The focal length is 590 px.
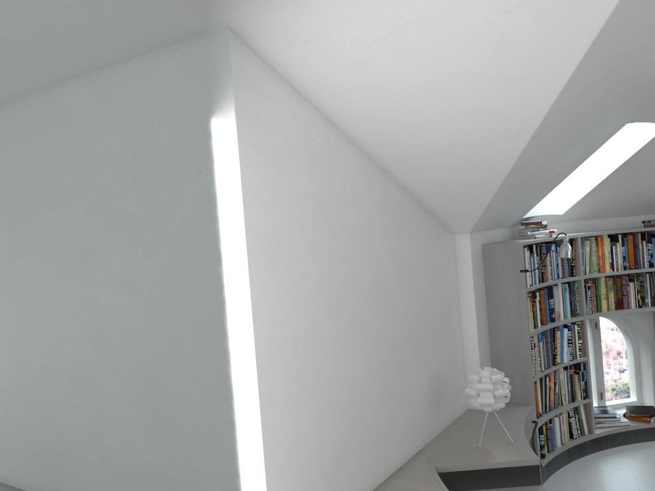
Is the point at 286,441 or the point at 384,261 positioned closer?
the point at 286,441

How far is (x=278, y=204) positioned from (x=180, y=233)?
1.74 feet

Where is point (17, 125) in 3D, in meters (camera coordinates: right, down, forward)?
(-2.01, -0.78, 3.80)

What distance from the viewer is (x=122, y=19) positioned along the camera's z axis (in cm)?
282

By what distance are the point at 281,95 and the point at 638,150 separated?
3498mm

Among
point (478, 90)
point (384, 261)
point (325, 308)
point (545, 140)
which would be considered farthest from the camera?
point (384, 261)

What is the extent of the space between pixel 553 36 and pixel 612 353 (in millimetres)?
24907

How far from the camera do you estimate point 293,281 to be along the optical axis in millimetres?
3083

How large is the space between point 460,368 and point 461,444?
0.77 metres

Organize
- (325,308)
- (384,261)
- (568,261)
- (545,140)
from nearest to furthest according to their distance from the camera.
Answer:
(325,308), (545,140), (384,261), (568,261)

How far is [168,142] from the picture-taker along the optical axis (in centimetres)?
303

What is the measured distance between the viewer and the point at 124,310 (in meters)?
3.32

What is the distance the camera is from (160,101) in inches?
120

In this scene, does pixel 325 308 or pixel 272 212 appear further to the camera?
pixel 325 308

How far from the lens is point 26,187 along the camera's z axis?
3791mm

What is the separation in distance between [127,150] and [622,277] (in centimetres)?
477

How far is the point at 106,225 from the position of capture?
3362mm

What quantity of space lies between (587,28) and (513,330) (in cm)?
310

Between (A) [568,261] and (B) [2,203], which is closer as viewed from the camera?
(B) [2,203]

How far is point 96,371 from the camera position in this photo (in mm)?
3508

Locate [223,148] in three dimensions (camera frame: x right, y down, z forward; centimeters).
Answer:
(-50, -47, 282)

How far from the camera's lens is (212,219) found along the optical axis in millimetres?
2894

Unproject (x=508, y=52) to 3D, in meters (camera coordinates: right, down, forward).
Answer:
(0.82, -0.87, 2.64)
